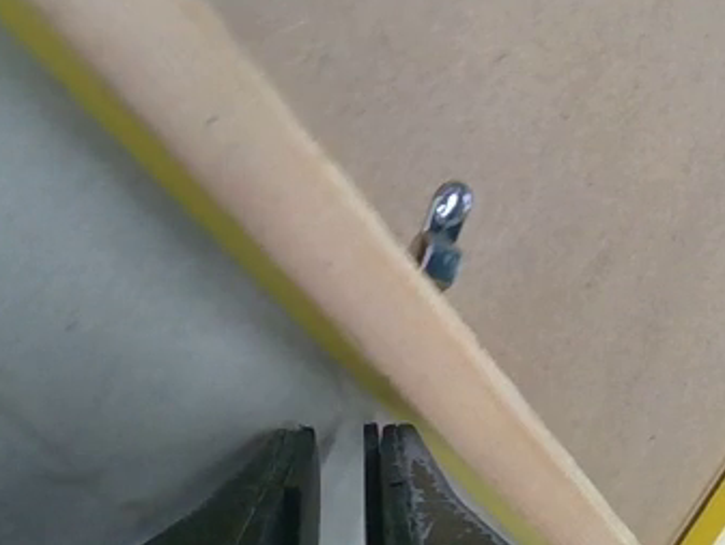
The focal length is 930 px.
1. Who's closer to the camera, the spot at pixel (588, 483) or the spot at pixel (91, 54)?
The spot at pixel (91, 54)
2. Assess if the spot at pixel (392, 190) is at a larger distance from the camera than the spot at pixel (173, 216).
Yes
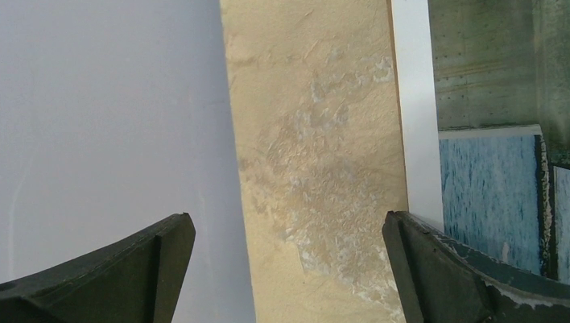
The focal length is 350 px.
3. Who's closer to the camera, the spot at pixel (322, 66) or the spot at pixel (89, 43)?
The spot at pixel (322, 66)
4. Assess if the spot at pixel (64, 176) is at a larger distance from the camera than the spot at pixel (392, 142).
Yes
